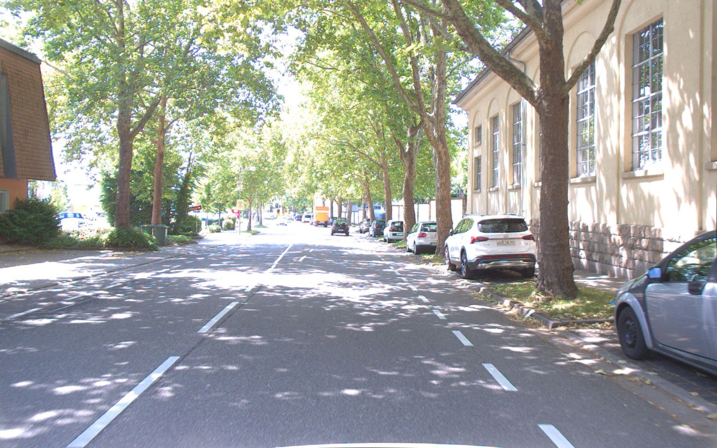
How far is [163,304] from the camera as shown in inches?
423

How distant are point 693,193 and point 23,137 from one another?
25307mm

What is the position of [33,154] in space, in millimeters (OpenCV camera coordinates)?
(-14461, -2738, 26340)

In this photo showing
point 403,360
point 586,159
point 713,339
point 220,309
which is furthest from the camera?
point 586,159

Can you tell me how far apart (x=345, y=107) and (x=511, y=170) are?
1428 cm

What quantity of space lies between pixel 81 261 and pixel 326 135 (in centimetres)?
2538

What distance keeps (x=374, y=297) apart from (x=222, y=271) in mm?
6745

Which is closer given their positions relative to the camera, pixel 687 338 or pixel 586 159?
pixel 687 338

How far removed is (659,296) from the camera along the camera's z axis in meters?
6.29

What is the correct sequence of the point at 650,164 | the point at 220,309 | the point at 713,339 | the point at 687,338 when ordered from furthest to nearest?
the point at 650,164
the point at 220,309
the point at 687,338
the point at 713,339

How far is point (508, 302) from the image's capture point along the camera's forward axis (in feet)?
37.0

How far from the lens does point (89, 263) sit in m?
21.0

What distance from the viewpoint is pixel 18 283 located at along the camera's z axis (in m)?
14.1

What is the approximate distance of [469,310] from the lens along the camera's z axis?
10.5 metres

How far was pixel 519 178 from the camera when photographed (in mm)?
24788

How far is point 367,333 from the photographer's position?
8236 millimetres

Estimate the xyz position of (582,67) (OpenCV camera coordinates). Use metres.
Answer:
(3.68, -2.47, 10.20)

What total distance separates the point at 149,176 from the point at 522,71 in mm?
30083

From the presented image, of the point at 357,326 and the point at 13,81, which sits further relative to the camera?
the point at 13,81

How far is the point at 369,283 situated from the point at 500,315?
5005 millimetres

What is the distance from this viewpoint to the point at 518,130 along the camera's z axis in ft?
81.2

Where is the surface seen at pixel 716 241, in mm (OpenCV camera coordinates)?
(3321, 189, 5681)

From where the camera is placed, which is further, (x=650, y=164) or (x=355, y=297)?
(x=650, y=164)
